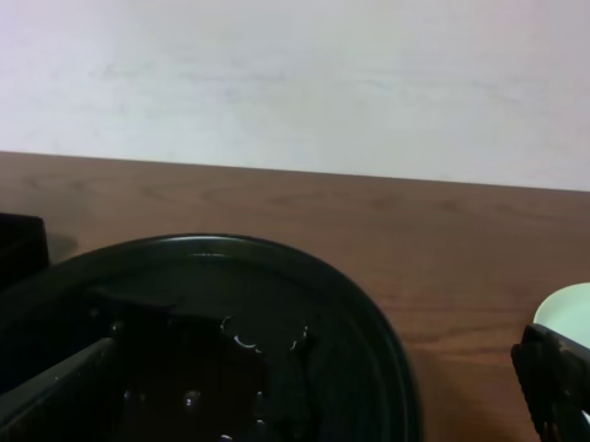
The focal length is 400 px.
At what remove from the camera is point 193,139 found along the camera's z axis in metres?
0.639

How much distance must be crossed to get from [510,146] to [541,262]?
0.700 ft

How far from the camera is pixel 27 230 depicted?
412 millimetres

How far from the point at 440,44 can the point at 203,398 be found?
0.493 meters

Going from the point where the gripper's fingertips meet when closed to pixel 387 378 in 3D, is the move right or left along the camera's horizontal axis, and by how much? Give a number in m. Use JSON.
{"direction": "right", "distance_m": 0.064}

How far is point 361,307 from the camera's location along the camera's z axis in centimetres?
34.1

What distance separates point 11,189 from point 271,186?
14.61 inches

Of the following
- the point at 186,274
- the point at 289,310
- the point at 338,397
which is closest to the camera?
the point at 338,397

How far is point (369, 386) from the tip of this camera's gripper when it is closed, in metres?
0.213

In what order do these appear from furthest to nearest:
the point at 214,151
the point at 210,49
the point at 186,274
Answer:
1. the point at 214,151
2. the point at 210,49
3. the point at 186,274

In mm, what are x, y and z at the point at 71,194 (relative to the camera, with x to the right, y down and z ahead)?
(-310, -37, 564)

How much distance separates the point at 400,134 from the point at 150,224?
364mm

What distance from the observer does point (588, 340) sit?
0.982 feet

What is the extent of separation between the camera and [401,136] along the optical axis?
1.898 ft

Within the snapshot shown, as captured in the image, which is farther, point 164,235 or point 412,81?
point 412,81

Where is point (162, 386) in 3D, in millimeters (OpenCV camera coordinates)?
(-94, 118, 288)

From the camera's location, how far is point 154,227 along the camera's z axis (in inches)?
19.12

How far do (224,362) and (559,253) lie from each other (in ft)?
1.227

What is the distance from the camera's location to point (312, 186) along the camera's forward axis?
58.3cm

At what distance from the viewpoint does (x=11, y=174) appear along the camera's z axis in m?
0.625

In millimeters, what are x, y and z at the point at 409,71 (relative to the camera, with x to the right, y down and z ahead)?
(156, -203, 533)

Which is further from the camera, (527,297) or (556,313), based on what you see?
(527,297)

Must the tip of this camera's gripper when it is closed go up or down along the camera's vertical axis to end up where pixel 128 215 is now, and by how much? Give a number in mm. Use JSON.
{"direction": "up", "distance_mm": 41}

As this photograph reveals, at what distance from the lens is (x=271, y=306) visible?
14.11 inches

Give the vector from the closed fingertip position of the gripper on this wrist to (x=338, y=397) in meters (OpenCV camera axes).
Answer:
(0.027, 0.089, 0.182)

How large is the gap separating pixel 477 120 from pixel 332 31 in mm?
236
